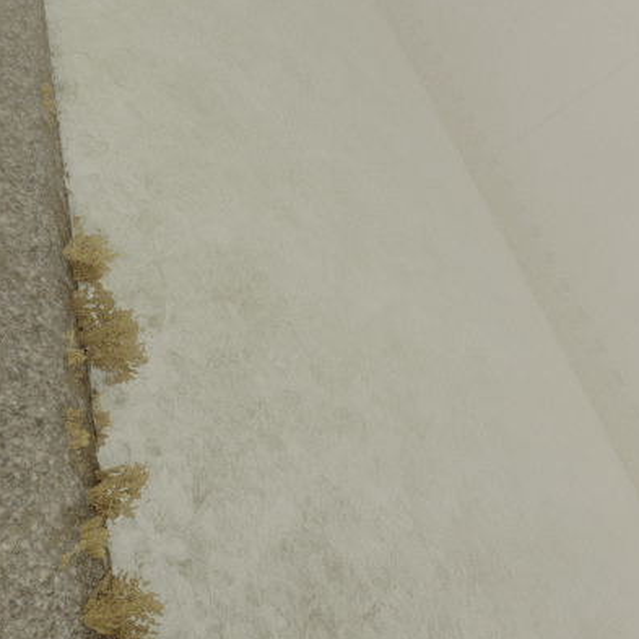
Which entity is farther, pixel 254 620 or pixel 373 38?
pixel 373 38

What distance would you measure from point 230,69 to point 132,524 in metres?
13.3

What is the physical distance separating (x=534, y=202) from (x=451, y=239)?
24785 millimetres

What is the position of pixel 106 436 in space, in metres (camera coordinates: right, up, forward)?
(-2.35, -1.30, 5.42)

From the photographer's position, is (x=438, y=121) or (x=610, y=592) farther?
(x=438, y=121)

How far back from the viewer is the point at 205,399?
24.3ft

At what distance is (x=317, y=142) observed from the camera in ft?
56.7

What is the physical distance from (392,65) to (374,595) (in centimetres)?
3247

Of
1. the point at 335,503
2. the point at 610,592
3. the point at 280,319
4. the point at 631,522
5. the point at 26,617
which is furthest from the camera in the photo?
the point at 631,522

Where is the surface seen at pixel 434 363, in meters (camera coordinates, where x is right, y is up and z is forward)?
(3.14, -1.30, 14.78)

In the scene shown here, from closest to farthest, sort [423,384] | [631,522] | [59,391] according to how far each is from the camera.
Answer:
1. [59,391]
2. [423,384]
3. [631,522]

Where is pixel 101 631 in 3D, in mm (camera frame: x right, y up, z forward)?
(-1760, -2524, 3819)

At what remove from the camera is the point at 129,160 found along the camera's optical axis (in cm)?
927

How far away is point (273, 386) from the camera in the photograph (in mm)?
8827

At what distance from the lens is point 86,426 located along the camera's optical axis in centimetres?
514

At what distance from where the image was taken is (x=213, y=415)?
7.36 metres

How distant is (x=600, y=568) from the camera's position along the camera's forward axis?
1593 cm

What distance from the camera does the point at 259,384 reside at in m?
8.56

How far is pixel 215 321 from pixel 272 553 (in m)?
3.81

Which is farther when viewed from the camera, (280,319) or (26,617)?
(280,319)

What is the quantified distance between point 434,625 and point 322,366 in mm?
4954
